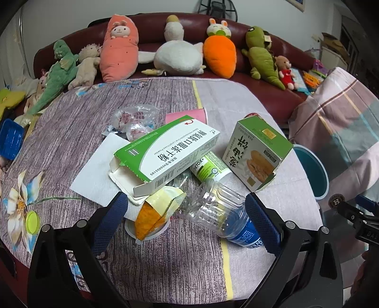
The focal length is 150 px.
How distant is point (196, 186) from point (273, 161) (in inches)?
5.36

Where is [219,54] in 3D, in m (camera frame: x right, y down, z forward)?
(0.219, -0.649, 0.769)

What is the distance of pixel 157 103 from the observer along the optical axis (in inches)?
16.22

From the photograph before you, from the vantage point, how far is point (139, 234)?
153mm

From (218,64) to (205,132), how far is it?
81.4cm

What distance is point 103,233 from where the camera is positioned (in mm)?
66

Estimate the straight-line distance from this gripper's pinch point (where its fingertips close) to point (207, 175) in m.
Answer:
0.10

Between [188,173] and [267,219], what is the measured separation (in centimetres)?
19.9

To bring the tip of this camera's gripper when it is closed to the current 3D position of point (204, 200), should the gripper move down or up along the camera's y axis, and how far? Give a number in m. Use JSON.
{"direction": "down", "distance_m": 0.021}

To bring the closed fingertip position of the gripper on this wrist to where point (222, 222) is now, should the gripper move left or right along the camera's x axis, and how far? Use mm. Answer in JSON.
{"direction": "right", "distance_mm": 45}

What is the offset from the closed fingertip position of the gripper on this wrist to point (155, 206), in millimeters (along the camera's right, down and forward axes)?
(-35, 27, 30)

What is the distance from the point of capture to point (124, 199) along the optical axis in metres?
0.10

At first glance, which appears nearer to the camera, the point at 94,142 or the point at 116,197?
the point at 116,197

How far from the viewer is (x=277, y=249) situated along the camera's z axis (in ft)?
0.18

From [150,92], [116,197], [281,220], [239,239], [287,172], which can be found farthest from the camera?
[150,92]

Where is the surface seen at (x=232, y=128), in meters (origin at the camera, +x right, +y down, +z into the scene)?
(0.123, -0.067, 0.361)

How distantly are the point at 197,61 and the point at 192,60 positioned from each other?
0.131ft

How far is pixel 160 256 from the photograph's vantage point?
166 mm

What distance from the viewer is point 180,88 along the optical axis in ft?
1.60

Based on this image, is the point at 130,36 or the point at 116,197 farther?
the point at 130,36

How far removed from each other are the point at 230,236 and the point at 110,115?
414 millimetres

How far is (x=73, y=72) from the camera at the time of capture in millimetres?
609

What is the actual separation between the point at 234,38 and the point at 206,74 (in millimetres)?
457

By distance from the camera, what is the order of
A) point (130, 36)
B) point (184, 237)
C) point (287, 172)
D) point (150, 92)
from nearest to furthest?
point (184, 237)
point (287, 172)
point (150, 92)
point (130, 36)

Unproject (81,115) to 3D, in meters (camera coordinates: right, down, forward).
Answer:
(-0.345, -0.129, 0.379)

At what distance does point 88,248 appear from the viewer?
4.6cm

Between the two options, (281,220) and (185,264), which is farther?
(185,264)
